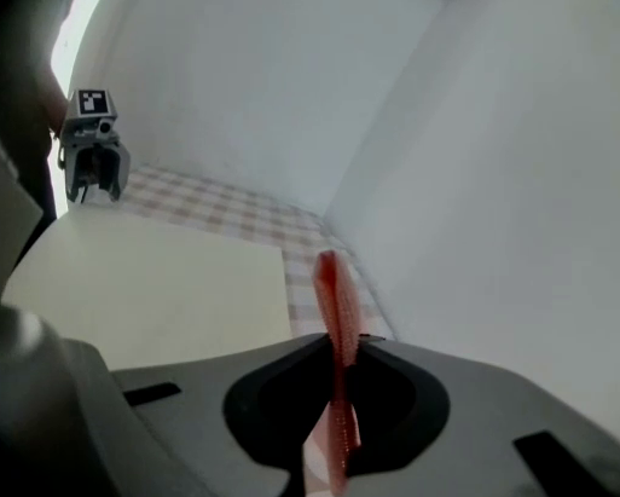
### Tell me the distance from the viewpoint to point (x=216, y=91). Measure in cm. Just the number.
43

### Guess how far point (x=459, y=159) is from the lens. Measure in cm. Just the number.
26

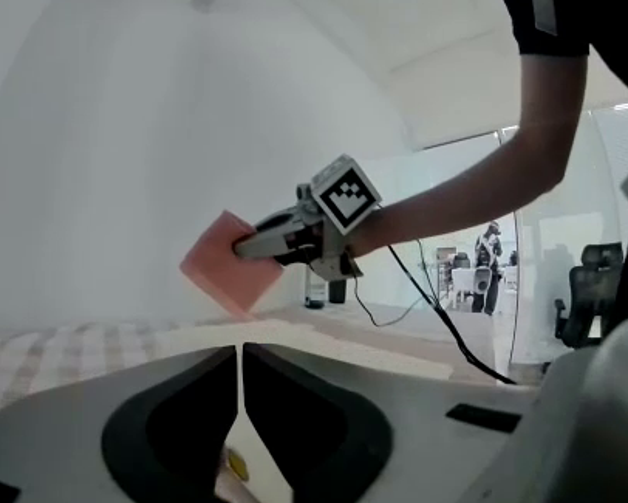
### Tell me the distance from the viewpoint to point (x=424, y=146). Measure in cm. Just the number.
277

### Guess how far point (x=44, y=253) is from the lens. Measure in cm. Just the number.
28

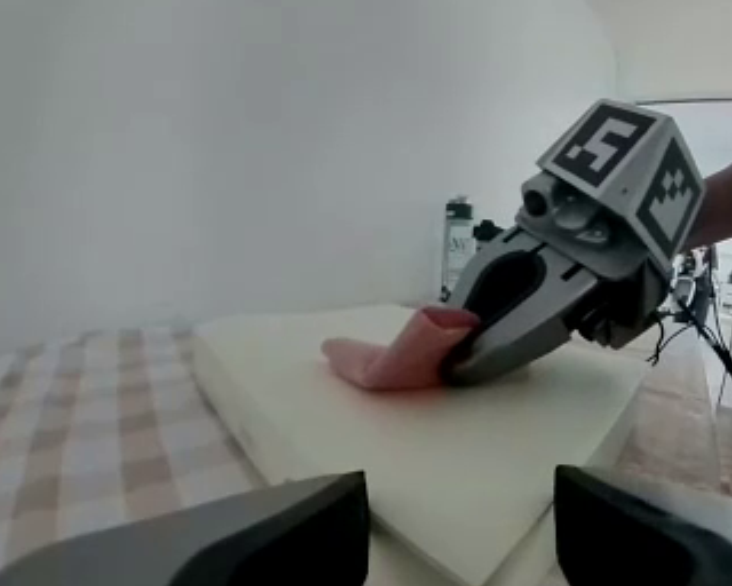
### Tell me the distance from the viewpoint to point (x=277, y=312). Measure in cm. Just the number.
64

### Guess how far point (x=444, y=550) is from the lens. Measure in cm. Just the number.
8

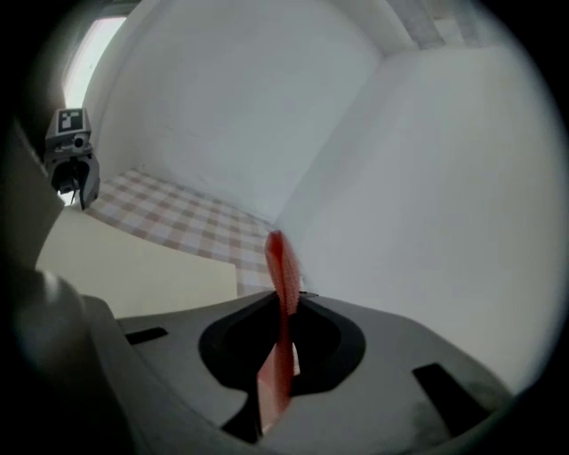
### Tell me the distance from the viewpoint to point (x=173, y=195). Measure in cm. Just the number.
36

### Guess how far point (x=175, y=175) is from the lens. Measure in cm. Just the number.
43

